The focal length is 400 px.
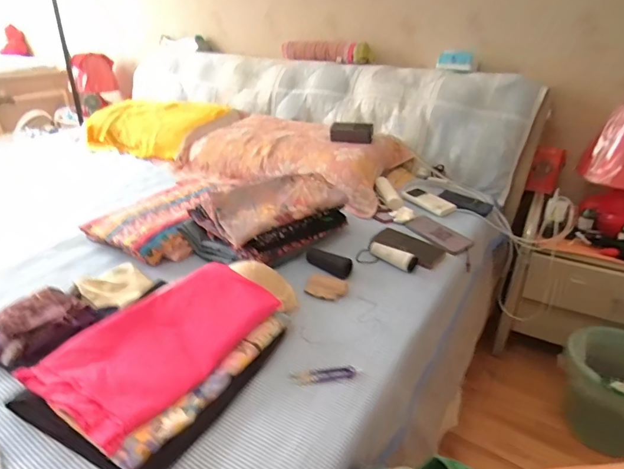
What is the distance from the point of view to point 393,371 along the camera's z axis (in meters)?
0.643

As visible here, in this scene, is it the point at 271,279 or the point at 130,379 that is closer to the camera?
the point at 130,379

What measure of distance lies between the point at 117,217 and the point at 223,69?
1.048m

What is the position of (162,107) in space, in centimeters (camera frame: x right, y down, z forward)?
(-57.5, -48.8, 154.4)

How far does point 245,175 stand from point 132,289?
0.585 metres

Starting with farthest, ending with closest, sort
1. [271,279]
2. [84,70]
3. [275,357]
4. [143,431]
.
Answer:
[84,70] > [271,279] > [275,357] > [143,431]

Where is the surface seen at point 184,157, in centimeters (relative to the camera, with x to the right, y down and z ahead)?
(-43.4, -26.1, 136.8)

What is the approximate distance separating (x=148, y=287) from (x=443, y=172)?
3.031ft

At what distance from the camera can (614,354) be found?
41.23 inches

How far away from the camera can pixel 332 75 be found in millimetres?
1448

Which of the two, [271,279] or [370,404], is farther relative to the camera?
[271,279]

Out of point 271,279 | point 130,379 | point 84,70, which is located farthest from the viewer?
point 84,70

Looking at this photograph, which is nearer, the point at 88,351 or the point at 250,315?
the point at 88,351

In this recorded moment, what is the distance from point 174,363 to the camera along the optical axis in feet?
1.911

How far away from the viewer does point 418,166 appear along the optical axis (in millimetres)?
1254

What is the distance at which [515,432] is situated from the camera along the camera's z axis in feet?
3.540

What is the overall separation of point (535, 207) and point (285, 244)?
0.954 metres

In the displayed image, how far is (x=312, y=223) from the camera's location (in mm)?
896

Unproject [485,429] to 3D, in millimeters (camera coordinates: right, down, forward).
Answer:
(464, 523, 1079)

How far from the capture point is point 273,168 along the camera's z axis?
117.6 cm

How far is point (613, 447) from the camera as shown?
1015 mm

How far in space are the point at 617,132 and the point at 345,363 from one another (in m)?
0.971

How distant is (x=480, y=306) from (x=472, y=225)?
24.4 cm
